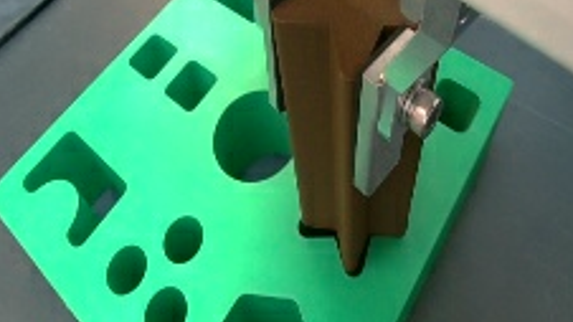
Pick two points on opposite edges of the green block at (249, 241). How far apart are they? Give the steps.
Physical size ≈ 23.7 cm
Edge pixels: (41, 138), (404, 319)
Apparent size = √((404 − 41)² + (319 − 138)²) = 406 px
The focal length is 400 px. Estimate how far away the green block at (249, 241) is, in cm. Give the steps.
Distance = focal length × physical size / apparent size = 400 × 23.7 / 406 = 23.3 cm
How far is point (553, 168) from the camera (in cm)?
26.8
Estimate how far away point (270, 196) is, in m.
0.219
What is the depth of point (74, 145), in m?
0.259
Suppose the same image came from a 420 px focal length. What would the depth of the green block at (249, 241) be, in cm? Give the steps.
Distance = focal length × physical size / apparent size = 420 × 23.7 / 406 = 24.5 cm
